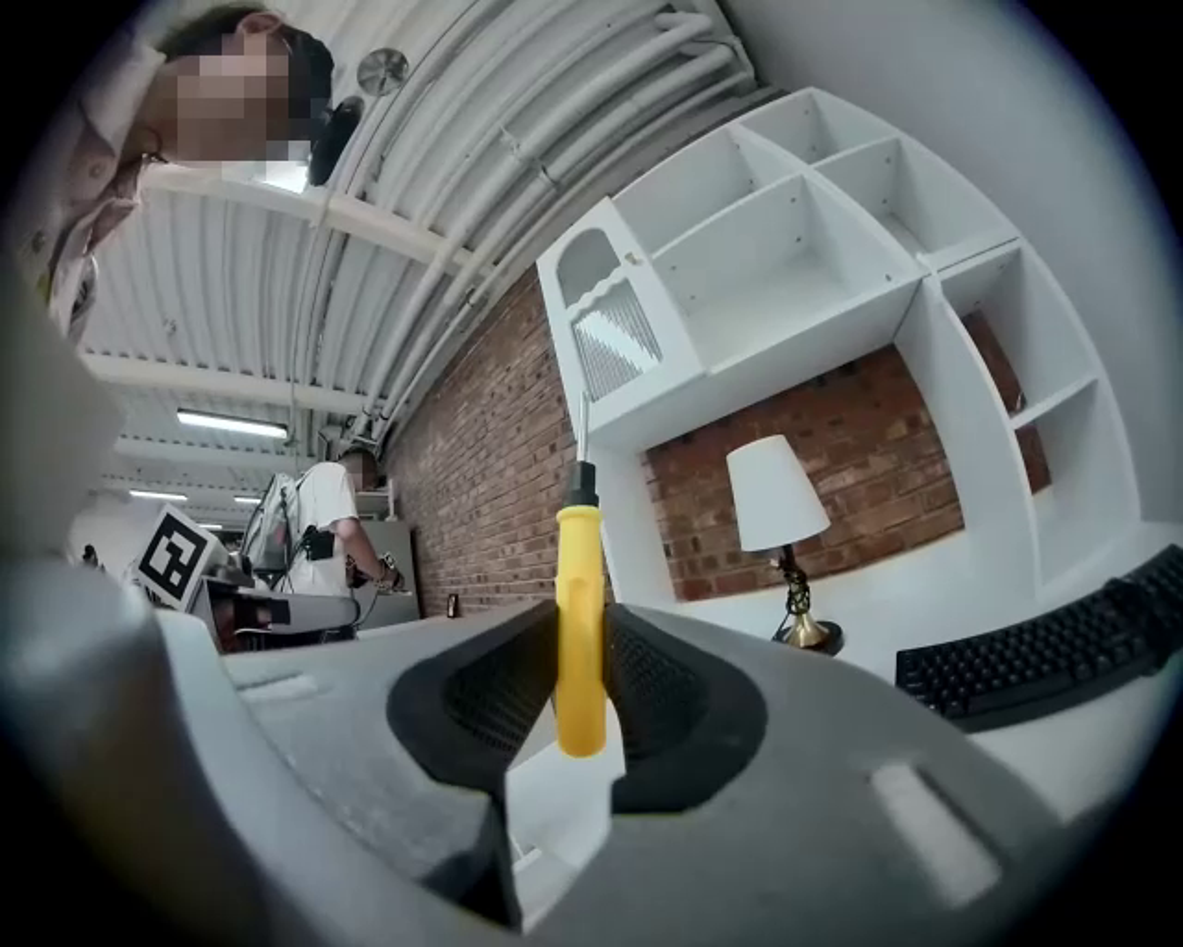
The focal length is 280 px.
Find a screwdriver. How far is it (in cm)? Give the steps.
Position in the image: (581, 553)
Edge pixels: (557, 575), (603, 575)
Size in pixels = 603 - 557 = 46 px
True size: about 1.9 cm
Distance from the camera = focal length * true size / size in pixels = 280 * 1.9 / 46 = 11.6 cm
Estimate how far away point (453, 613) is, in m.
1.544
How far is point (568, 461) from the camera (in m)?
1.063
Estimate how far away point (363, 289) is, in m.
1.441
